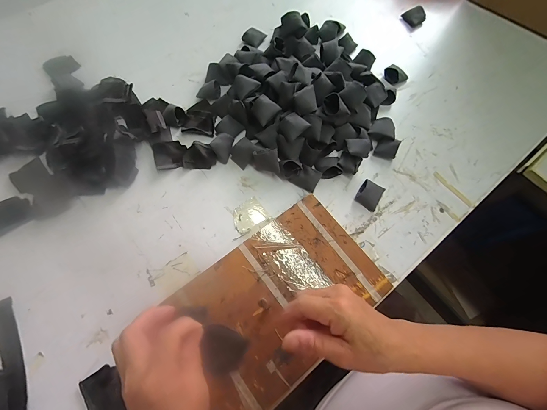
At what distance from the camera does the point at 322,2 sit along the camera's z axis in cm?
59.6

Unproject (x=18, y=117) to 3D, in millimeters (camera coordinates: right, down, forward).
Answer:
(-414, -141, 422)

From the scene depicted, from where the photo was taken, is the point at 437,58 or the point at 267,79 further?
the point at 437,58

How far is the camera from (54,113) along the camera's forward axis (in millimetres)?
438

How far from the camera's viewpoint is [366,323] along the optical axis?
0.752 ft

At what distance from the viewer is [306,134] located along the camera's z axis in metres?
0.416

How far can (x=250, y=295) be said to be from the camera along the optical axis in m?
0.348

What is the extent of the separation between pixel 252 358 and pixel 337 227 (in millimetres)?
209

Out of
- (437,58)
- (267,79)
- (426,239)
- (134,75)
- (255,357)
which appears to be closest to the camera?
(255,357)

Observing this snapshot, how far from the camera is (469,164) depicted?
1.473 feet

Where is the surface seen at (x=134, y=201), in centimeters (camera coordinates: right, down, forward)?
(-21.5, -0.5, 40.2)

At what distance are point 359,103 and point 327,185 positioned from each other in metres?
0.145

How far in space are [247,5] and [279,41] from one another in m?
0.193

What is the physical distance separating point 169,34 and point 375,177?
0.501 metres

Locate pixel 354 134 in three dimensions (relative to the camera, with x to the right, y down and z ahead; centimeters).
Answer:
(13.7, -12.0, 44.0)

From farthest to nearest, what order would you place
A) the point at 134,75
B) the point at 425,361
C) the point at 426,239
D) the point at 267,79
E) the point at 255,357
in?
the point at 134,75 → the point at 267,79 → the point at 426,239 → the point at 255,357 → the point at 425,361

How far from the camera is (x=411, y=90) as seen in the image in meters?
0.513

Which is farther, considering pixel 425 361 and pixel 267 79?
pixel 267 79

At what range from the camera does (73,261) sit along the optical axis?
0.369 m

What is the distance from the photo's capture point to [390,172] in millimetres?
441

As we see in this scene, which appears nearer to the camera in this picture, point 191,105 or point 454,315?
point 191,105

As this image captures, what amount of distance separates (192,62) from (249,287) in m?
0.441

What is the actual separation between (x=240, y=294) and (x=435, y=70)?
1.870ft
